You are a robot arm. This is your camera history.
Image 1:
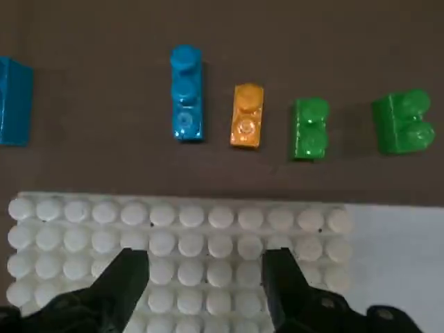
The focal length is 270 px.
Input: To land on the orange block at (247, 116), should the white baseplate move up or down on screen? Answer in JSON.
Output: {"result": "up"}
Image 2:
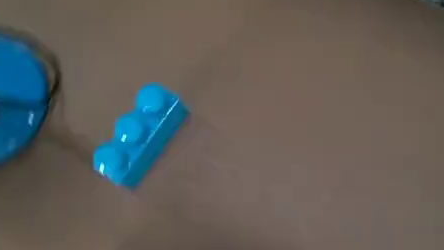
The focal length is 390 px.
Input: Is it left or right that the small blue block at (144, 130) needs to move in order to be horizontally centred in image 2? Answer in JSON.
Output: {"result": "right"}
